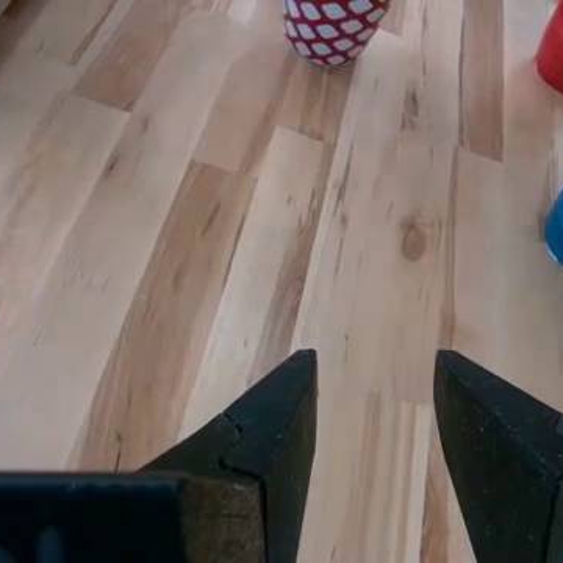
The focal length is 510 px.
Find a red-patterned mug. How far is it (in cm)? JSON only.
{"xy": [330, 25], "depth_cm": 35.2}
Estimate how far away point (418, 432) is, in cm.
28.4
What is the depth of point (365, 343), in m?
0.298
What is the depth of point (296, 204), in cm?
32.6
